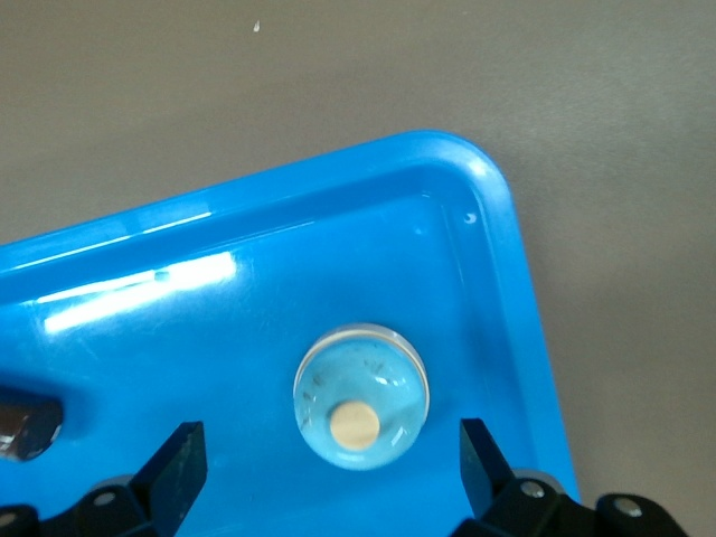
d(point (x=533, y=427), the light blue bell at (x=359, y=396)): 7.5 cm
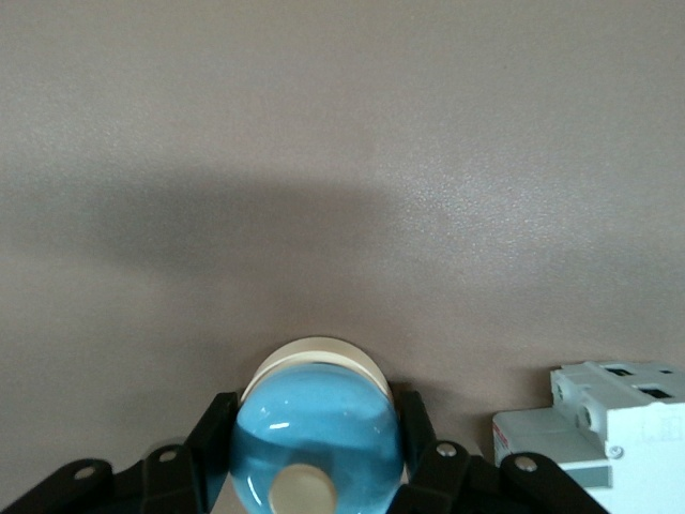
d(the blue bell at (x=316, y=444), point (x=62, y=63)): 15.4 cm
